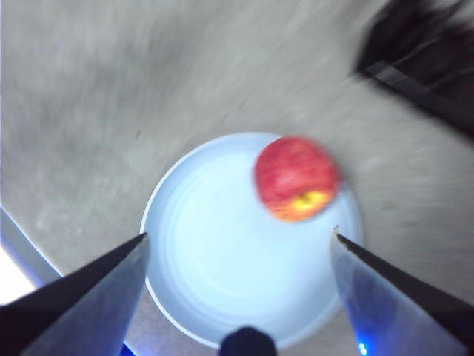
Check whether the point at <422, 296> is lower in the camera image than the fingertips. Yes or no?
Yes
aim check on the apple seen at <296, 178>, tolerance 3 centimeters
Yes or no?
No
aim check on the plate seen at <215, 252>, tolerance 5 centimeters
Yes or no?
No
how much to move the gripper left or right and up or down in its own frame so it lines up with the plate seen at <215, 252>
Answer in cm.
Left by 2.6 centimeters, down by 11.3 centimeters
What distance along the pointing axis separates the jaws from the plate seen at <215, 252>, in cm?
~16.0 centimeters
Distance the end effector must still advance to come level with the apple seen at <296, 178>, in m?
~0.126 meters
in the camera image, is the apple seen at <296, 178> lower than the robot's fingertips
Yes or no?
No
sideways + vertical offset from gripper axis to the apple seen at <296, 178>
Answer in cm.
Right by 4.2 centimeters, down by 2.2 centimeters
